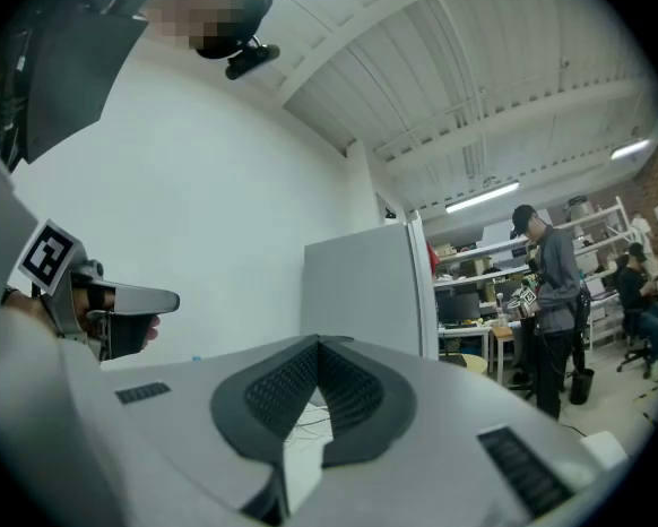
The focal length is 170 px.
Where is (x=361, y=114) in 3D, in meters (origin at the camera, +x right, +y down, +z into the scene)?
(0.352, -1.500, 1.380)

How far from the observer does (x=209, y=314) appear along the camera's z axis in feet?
1.893

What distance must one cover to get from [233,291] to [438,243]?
13.065ft

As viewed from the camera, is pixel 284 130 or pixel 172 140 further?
pixel 284 130

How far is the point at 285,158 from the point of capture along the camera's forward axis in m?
1.046

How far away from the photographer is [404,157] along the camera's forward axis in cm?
187.2

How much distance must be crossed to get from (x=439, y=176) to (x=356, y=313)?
8.746 feet

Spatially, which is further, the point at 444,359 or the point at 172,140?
the point at 444,359

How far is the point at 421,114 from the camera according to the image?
51.58 inches

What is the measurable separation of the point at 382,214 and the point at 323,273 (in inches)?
38.53

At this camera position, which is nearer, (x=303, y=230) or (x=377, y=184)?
(x=303, y=230)

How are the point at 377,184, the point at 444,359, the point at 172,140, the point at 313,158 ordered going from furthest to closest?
the point at 377,184, the point at 313,158, the point at 444,359, the point at 172,140

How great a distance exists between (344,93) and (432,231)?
9.477ft

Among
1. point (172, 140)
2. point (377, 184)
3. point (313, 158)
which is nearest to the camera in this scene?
point (172, 140)

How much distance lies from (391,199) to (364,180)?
0.467 m

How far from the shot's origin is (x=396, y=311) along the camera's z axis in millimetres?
579

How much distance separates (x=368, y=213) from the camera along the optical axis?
1.424 m

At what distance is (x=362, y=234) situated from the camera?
710 mm

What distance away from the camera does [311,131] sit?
1364 millimetres

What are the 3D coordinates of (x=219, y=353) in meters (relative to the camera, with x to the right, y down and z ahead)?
(-0.427, 0.366, 0.569)

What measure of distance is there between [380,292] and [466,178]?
2.881m

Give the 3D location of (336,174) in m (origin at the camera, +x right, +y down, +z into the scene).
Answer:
(0.077, -0.835, 1.494)

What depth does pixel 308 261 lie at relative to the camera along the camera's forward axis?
843 millimetres
